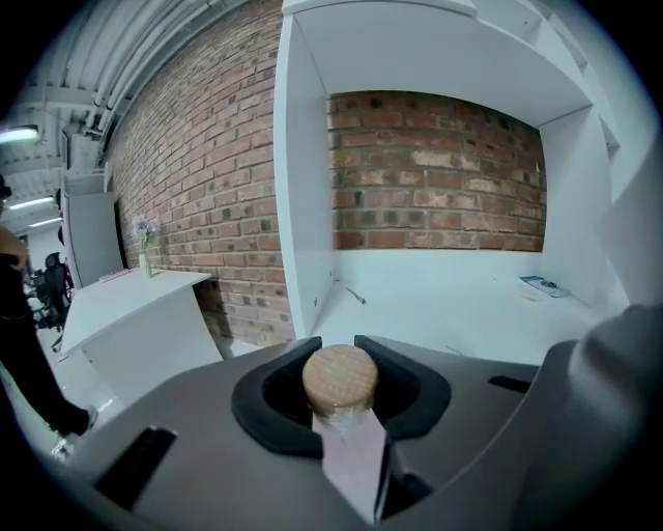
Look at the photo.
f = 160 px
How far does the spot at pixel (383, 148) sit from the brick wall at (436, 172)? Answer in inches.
6.5 in
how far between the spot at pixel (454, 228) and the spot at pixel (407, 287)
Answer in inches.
9.7 in
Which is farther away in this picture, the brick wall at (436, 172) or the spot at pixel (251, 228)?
the spot at pixel (251, 228)
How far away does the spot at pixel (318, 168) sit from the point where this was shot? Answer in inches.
9.9 in
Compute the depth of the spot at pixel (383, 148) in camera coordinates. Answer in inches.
14.5 in
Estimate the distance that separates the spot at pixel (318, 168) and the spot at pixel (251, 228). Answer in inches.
14.5 in
